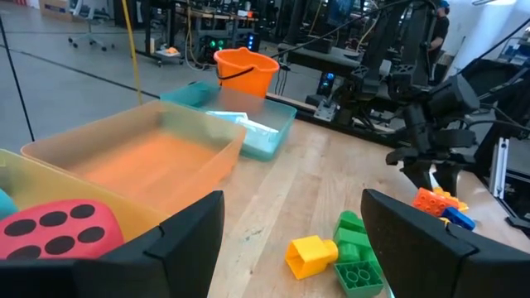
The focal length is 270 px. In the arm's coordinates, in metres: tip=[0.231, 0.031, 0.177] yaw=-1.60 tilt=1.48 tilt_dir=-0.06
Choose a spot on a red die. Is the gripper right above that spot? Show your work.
Red die: at (63, 228)
Where the gripper would land: below the picture
Gap right in the picture ≈ -0.140 m
Gap up in the picture ≈ 0.060 m
Picture right, in the arm's axes = (cos(yaw), sin(yaw)) = (cos(-1.60), sin(-1.60)) = (-0.029, -1.000)
Picture up, in the arm's axes = (-sin(yaw), cos(yaw)) = (1.000, -0.029)
Move = gap right × picture right + gap up × picture up = -0.140 × (-0.029, -1.000) + 0.060 × (1.000, -0.029) = (0.064, 0.138) m
New position = tip + move = (0.231, 0.031) + (0.064, 0.138) = (0.295, 0.169) m
Distance to move = √(0.064² + 0.138²) = 0.152 m
Lined up (within 0.02 m)? 0.152 ≥ 0.02, so no
